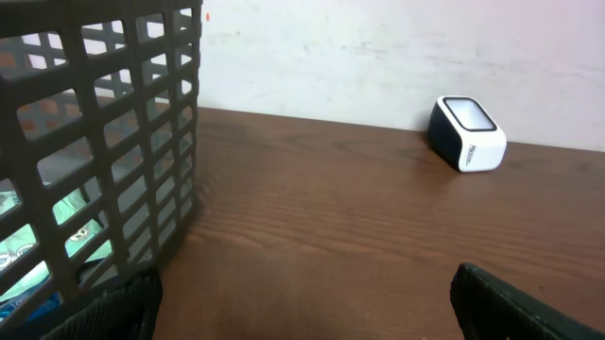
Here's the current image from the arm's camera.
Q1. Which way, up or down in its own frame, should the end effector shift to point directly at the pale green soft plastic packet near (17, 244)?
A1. Down

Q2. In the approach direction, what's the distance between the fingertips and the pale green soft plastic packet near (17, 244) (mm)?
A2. 107 millimetres

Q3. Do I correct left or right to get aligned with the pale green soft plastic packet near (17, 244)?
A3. Left

